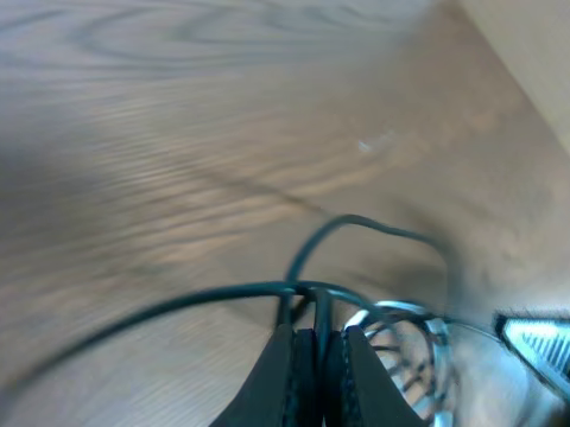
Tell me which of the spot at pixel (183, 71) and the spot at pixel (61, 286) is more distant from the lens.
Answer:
the spot at pixel (183, 71)
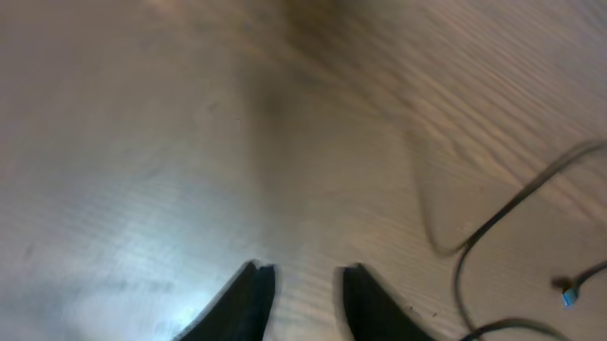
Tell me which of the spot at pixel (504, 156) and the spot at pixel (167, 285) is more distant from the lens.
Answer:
the spot at pixel (504, 156)
